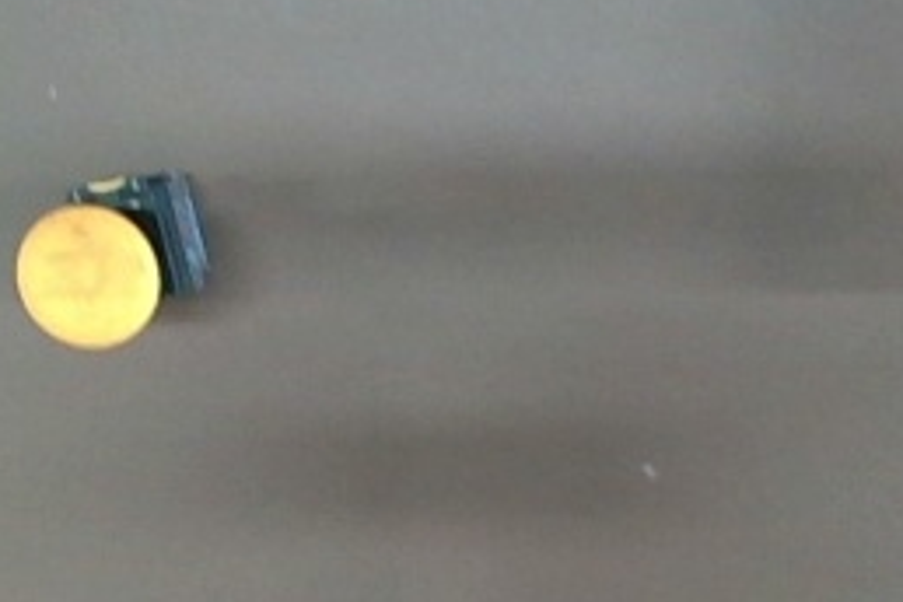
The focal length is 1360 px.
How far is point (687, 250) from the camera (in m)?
0.43
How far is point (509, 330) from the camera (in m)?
0.44
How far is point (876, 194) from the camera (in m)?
0.43
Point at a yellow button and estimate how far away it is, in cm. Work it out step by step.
Position in the image: (85, 257)
Endpoints: (19, 276), (159, 276)
Size in the image = 159 − 19 = 140 px
Real size ≈ 3.7 cm
Distance = focal length × real size ÷ size in the image = 1360 × 3.7 ÷ 140 = 35.9 cm
